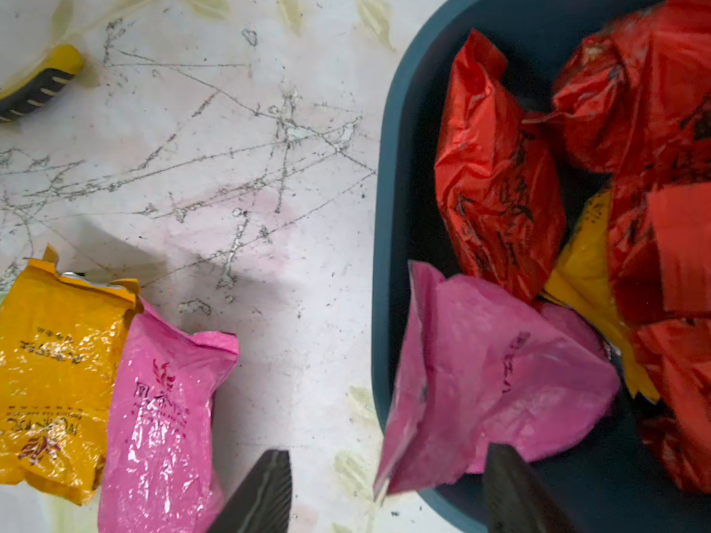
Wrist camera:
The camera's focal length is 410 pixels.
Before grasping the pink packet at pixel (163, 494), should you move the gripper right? no
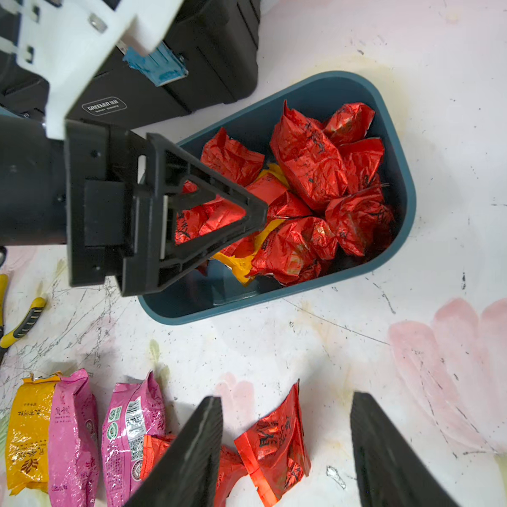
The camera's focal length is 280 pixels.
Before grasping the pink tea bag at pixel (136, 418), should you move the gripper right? no
